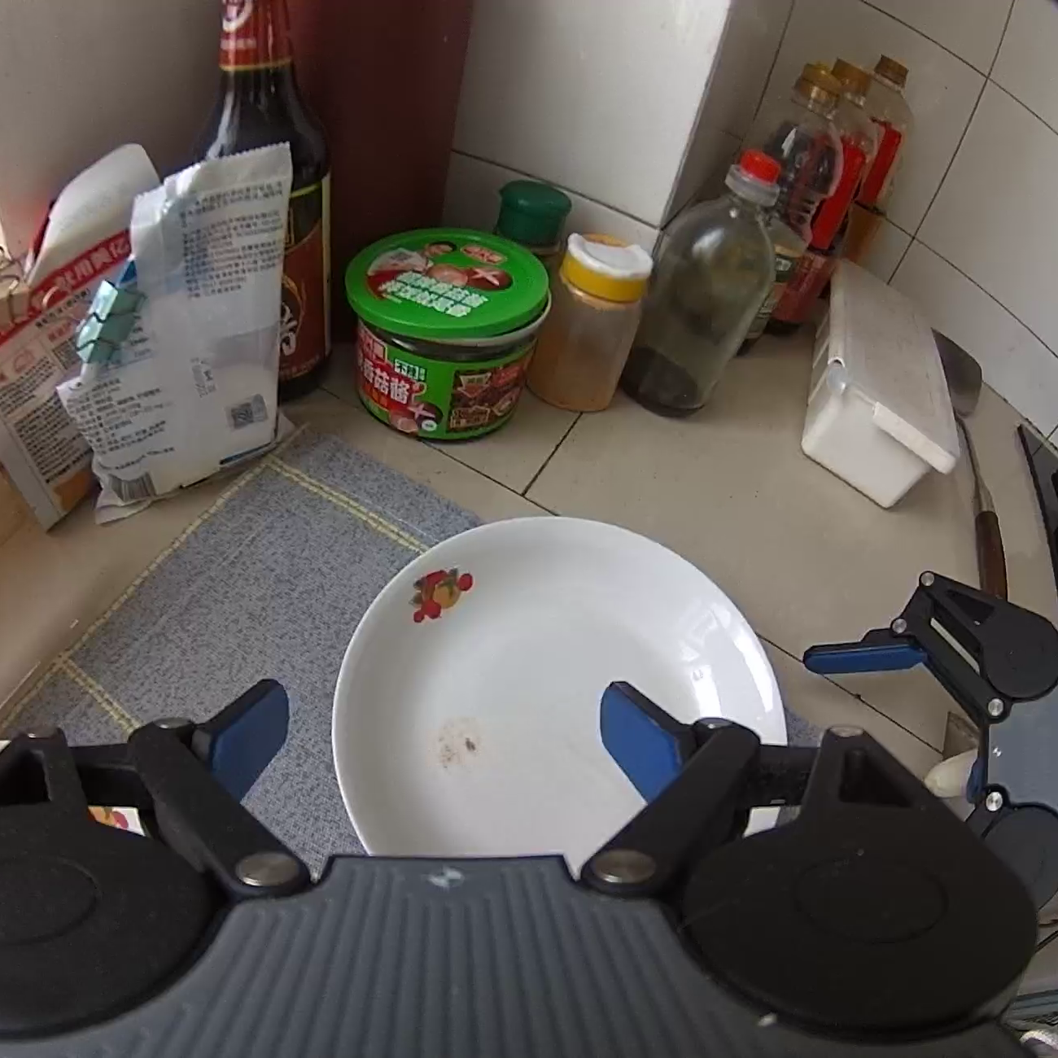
Prompt: After rotating the photo 90 degrees counterclockwise, is the green-lidded sauce jar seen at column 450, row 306 lower or higher than the dark bottle seen at column 260, row 101?
A. lower
B. higher
Response: B

Prompt: If the picture were reflected across its vertical centre line, is the dark bottle seen at column 260, row 101 then to the left or right of the green-lidded sauce jar?
A. left
B. right
Response: B

Prompt: Sweeping a ruler's edge top-to-bottom across the picture, which object does it meet first, the green-lidded sauce jar or the dark bottle seen at column 260, row 101?
A. the green-lidded sauce jar
B. the dark bottle
Response: B

